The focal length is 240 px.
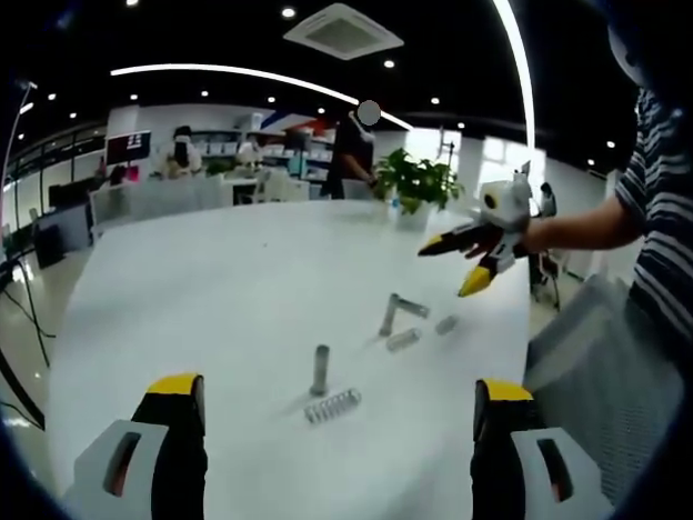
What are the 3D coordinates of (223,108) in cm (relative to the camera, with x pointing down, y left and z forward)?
(-314.0, 248.8, 360.8)

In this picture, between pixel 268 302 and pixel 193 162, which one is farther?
pixel 193 162

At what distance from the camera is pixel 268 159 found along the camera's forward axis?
422.0cm

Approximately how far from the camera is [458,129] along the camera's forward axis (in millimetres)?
4193

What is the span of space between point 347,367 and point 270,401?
3.62 inches

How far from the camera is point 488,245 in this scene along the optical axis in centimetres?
33.6

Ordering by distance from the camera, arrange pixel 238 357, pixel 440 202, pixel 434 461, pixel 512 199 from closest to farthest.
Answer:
pixel 434 461 < pixel 238 357 < pixel 512 199 < pixel 440 202

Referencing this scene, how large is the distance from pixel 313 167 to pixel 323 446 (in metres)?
5.16

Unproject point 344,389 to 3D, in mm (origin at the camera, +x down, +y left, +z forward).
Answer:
(127, 2, 208)

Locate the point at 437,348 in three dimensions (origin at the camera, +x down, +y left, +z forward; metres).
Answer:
(0.115, -0.119, 0.278)

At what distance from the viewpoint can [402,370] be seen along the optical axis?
239mm

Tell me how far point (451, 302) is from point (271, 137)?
5277 mm

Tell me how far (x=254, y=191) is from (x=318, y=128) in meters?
3.25

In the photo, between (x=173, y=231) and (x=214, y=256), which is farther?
(x=173, y=231)

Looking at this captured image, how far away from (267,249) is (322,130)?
5.47m

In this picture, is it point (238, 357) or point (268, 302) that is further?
point (268, 302)

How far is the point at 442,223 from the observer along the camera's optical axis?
47.58 inches

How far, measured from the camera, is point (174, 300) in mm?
293

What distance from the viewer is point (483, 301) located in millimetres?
414

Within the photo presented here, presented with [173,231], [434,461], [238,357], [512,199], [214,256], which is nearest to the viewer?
[434,461]

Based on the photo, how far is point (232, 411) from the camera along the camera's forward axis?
160 mm

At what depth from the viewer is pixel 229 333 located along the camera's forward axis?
0.26 m

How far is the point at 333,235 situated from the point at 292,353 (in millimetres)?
509
